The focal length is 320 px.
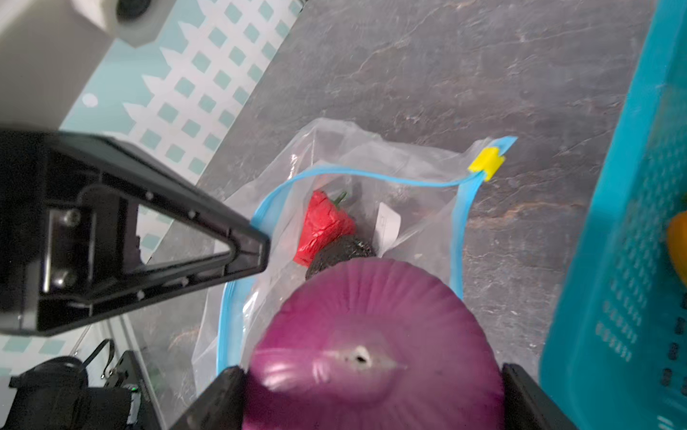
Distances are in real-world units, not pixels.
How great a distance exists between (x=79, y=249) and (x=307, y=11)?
69.5cm

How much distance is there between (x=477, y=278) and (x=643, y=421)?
0.432ft

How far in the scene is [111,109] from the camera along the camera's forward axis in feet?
2.072

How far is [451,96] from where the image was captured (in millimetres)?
359

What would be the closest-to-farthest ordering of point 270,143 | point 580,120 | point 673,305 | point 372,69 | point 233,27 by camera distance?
point 673,305
point 580,120
point 372,69
point 270,143
point 233,27

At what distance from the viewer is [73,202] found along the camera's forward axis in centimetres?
12.3

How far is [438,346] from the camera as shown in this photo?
0.080 meters

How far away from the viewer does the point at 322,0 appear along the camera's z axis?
2.171 ft

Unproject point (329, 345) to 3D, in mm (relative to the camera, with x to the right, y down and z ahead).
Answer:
(-3, 30, 81)

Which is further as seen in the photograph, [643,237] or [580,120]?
[580,120]

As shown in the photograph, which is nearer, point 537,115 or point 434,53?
point 537,115

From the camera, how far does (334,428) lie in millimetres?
76

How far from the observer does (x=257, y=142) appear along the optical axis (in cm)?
59.4

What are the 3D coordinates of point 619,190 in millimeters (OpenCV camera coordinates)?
(131, -11, 140)

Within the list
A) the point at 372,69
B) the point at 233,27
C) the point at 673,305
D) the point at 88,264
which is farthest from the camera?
the point at 233,27

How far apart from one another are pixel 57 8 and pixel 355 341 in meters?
0.142

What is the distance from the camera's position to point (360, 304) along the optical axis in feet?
0.290

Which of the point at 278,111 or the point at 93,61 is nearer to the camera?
the point at 93,61

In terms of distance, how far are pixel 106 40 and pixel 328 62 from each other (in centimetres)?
45.7

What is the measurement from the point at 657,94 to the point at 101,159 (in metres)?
0.244

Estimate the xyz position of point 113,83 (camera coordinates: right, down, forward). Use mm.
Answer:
(-413, -225, 620)

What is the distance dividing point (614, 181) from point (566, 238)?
0.110 m

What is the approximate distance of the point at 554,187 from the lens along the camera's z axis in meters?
0.256
